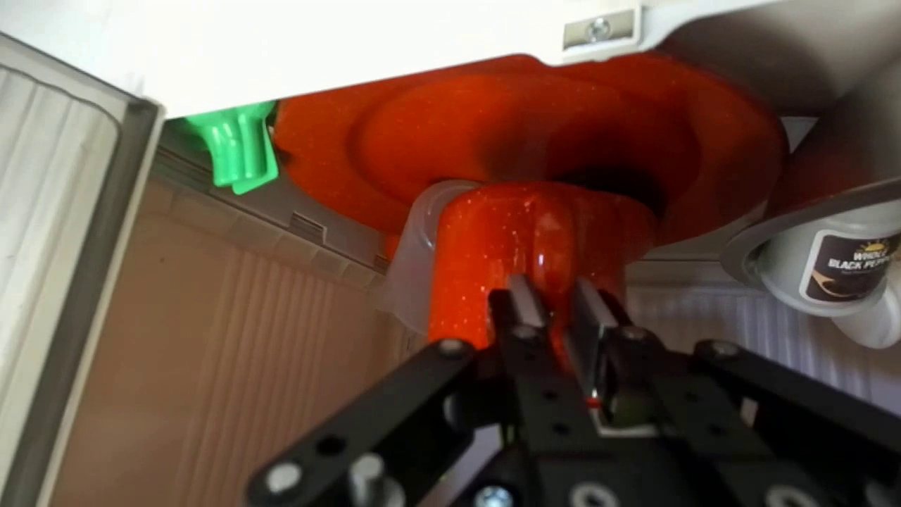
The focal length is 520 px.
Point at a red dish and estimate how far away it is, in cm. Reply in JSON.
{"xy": [451, 129], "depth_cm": 27.2}
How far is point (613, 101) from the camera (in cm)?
22.0
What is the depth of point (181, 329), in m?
0.287
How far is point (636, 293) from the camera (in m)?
0.396
